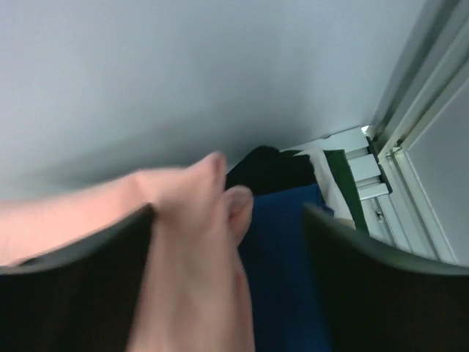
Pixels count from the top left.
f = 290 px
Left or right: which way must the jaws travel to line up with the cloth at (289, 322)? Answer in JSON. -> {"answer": "right"}
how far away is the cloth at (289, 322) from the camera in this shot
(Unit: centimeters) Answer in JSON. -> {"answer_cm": 13.3}
